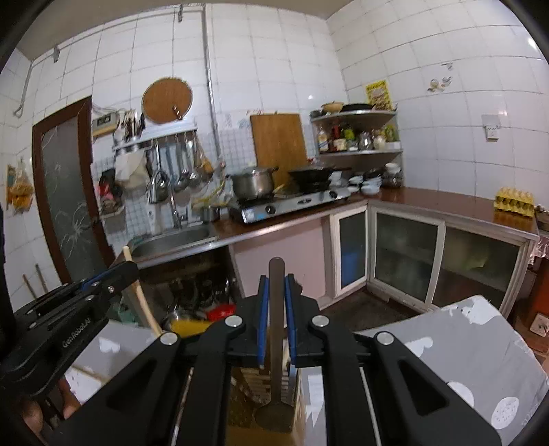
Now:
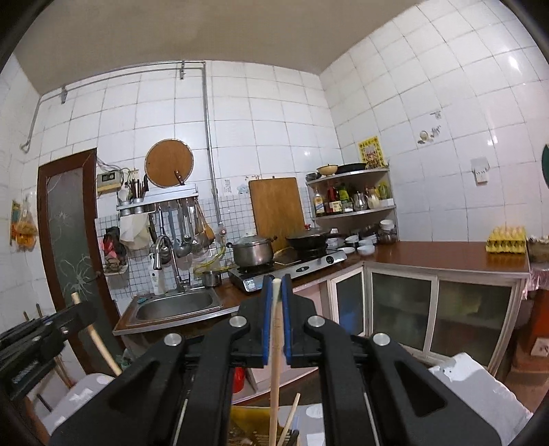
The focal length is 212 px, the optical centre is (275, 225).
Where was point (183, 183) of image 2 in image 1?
[181, 118]
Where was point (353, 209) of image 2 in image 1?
[358, 148]
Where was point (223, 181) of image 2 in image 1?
[224, 116]
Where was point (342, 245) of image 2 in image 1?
[345, 185]
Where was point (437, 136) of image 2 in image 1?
[448, 86]
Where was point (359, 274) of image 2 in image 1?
[362, 213]
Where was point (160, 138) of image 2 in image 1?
[158, 77]
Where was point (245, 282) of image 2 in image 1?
[244, 212]
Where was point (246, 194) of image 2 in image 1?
[247, 128]
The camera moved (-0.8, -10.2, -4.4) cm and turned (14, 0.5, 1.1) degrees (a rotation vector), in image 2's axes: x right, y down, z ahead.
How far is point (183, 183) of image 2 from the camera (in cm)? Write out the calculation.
Match in image 1: (181, 118)
Lens distortion: too large to triangulate
Estimated depth ≈ 137.5 cm
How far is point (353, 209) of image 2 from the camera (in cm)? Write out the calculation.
Match in image 1: (358, 148)
Lens distortion: too large to triangulate
Estimated depth ≈ 166.2 cm
